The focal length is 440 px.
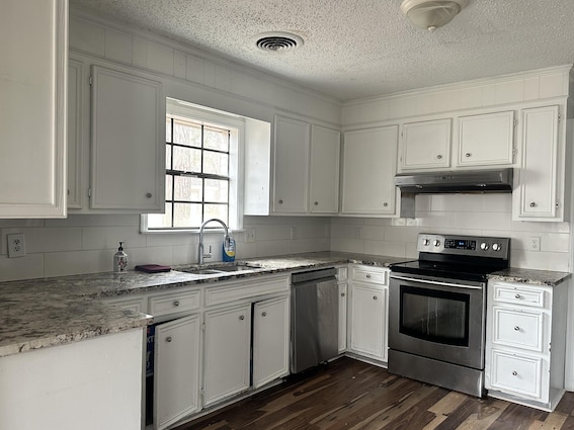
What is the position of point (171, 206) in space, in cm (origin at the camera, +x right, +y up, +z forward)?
(-88, 6, 328)

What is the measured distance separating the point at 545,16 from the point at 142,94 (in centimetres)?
237

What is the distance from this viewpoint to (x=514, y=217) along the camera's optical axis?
343 cm

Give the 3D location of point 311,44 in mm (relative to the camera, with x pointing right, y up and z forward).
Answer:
(159, 1129, 2895)

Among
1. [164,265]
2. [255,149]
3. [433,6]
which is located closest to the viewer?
[433,6]

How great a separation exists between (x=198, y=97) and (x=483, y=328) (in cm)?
264

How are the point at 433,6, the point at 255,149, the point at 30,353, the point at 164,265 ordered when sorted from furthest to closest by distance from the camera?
the point at 255,149 → the point at 164,265 → the point at 433,6 → the point at 30,353

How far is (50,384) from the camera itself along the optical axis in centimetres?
135

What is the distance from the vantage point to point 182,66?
2.97 metres

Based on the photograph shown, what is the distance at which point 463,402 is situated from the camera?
3.11m

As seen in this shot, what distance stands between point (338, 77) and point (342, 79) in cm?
7

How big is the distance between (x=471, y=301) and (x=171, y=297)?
2147mm

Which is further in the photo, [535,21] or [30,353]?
[535,21]

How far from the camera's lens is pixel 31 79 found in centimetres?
138

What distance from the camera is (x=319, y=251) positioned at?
460cm

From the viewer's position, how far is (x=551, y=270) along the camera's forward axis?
346 centimetres

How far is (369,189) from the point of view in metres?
4.21

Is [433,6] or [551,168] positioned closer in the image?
[433,6]

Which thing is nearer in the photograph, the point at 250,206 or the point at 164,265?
the point at 164,265

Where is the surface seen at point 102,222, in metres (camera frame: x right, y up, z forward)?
(-1.18, -0.05, 2.76)

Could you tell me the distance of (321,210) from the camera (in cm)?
419

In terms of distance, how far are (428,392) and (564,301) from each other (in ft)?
4.06

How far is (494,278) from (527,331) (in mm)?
406
